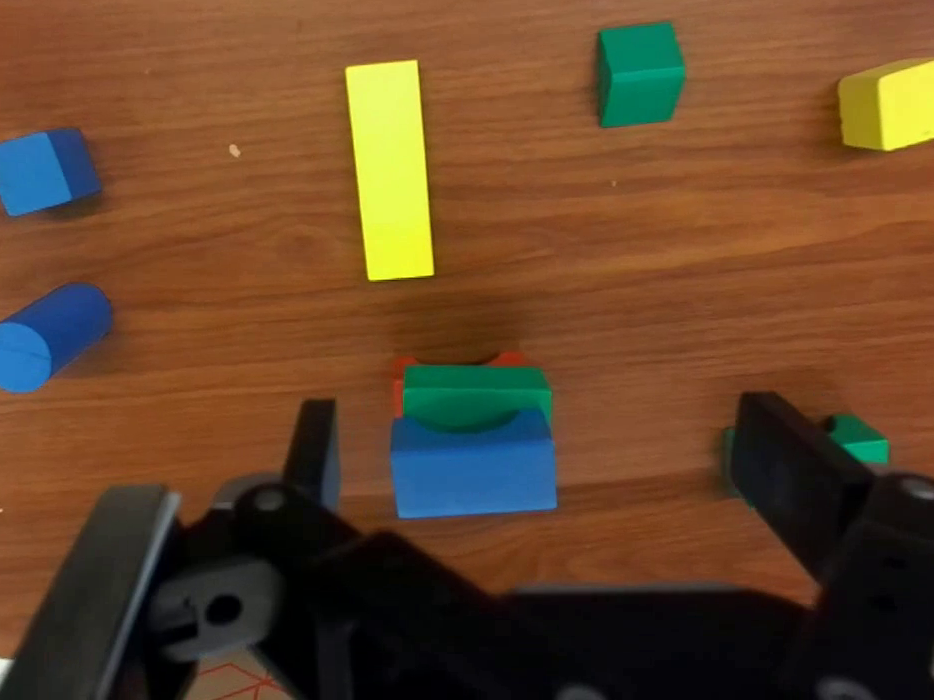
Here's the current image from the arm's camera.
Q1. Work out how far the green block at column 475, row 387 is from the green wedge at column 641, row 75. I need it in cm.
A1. Around 14.1 centimeters.

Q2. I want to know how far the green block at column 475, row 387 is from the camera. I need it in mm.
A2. Approximately 298 millimeters.

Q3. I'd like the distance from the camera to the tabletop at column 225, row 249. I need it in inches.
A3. Somewhere near 13.4 inches.

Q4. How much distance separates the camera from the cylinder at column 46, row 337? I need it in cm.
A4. The cylinder at column 46, row 337 sits about 29.6 centimeters away.

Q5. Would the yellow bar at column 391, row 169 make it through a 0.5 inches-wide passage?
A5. no

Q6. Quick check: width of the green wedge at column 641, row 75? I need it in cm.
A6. My estimate is 3.3 centimeters.

